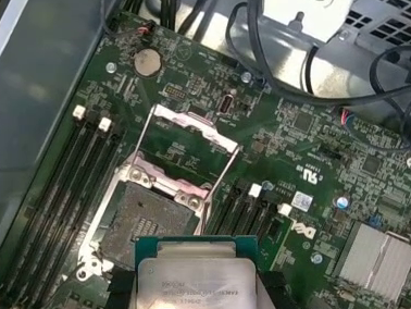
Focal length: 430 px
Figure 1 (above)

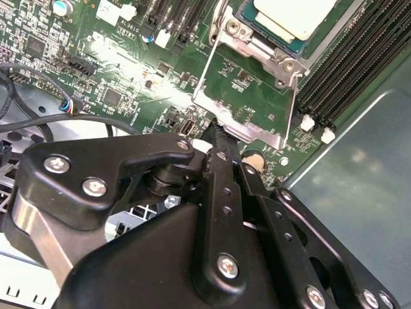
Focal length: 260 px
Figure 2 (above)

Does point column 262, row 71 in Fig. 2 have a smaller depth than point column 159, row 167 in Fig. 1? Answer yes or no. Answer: Yes
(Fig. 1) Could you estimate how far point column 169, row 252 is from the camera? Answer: 16.0 cm
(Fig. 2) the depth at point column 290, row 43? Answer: 16.7 cm
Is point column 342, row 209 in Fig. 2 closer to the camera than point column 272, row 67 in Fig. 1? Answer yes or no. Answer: Yes
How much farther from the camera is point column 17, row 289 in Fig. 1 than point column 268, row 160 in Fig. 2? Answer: 8.3 cm
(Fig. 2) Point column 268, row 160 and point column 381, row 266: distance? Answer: 19.5 cm
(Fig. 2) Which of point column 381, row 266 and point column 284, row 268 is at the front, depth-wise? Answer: Point column 284, row 268
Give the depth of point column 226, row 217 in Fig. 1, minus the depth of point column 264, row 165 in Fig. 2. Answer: 9.5 cm
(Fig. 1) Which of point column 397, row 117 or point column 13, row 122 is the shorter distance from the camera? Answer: Point column 13, row 122
